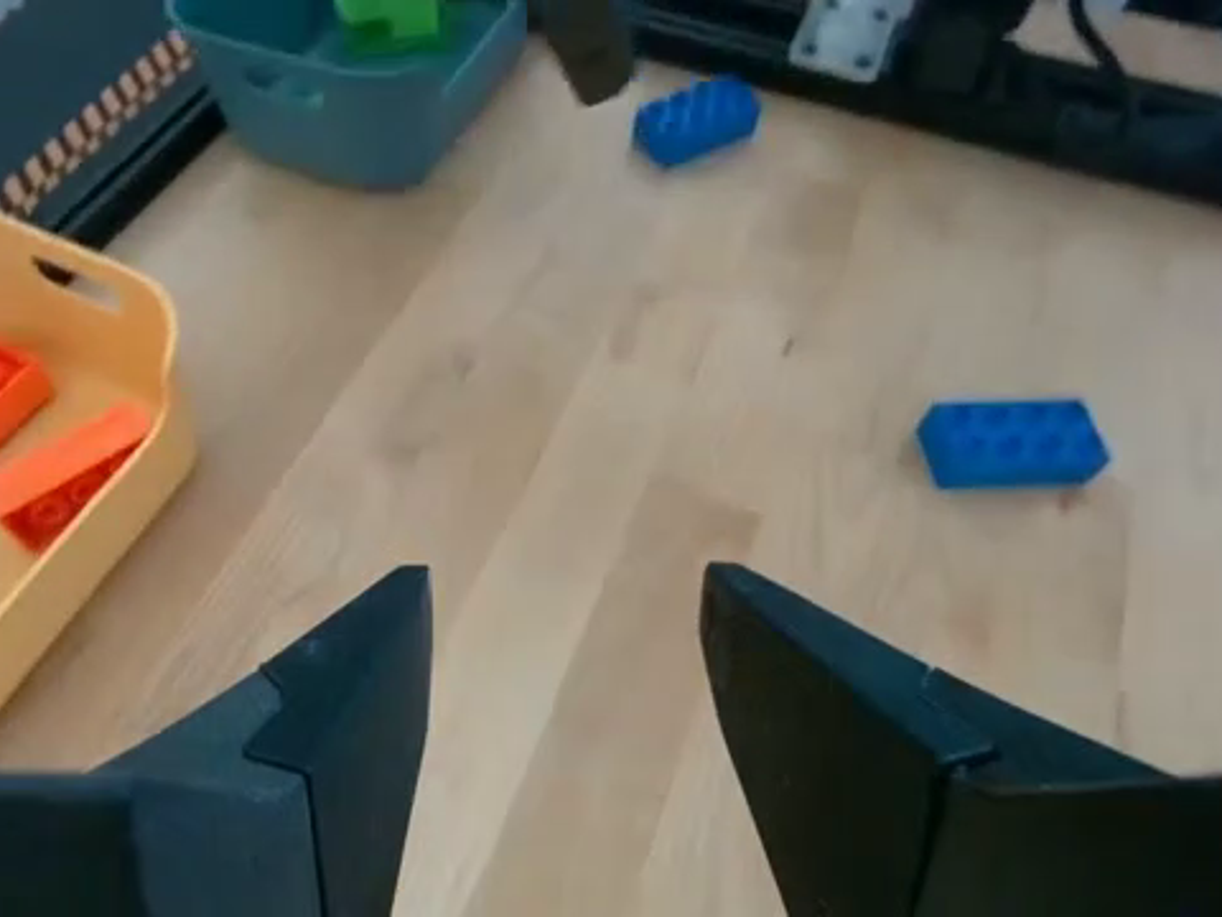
In top-left-origin pixel coordinates, would checking whether the y of the blue block at [693, 123] exceeds the y of the blue studded plastic brick at [999, 444] return true? Format: JSON -> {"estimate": "no"}
Which side of the blue studded plastic brick at [999, 444], right or left in the camera view, faces away from the orange-red block at [47, 482]? Format: JSON -> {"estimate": "right"}
Suppose someone mistakenly exchanged the positions of the orange-red block at [47, 482] and the blue block at [693, 123]. Would the orange-red block at [47, 482] end up on the right or left of the blue block at [693, 123] from this camera's view? Format: JSON -> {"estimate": "right"}
Trimming the image from the top edge downward, which of the blue block at [693, 123] or the blue studded plastic brick at [999, 444] stays visible longer? Format: JSON -> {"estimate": "the blue studded plastic brick"}
Moving the blue studded plastic brick at [999, 444] which way, right or left, would make it less off-centre in the picture? Format: JSON -> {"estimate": "left"}
